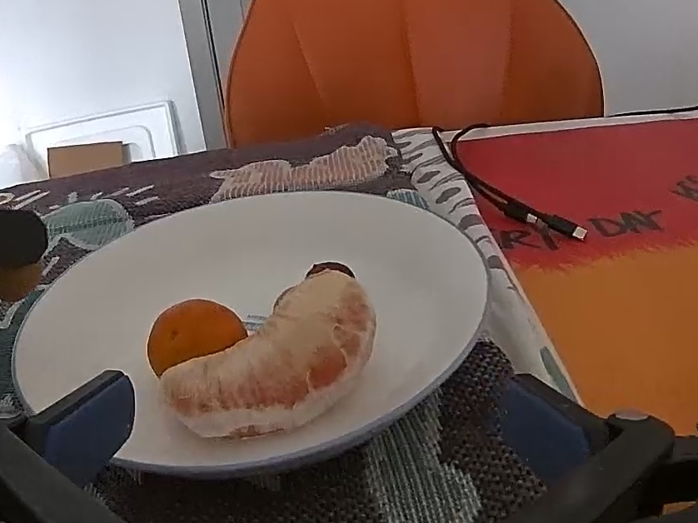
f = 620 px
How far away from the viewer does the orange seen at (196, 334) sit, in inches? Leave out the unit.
9.4
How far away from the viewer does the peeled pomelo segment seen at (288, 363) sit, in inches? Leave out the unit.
8.7
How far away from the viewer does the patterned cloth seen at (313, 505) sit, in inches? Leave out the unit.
7.8
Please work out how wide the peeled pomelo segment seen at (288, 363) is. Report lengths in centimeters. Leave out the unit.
4.0
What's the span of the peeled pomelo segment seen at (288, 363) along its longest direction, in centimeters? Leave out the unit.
8.1
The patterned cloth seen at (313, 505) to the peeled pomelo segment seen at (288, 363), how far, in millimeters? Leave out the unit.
52
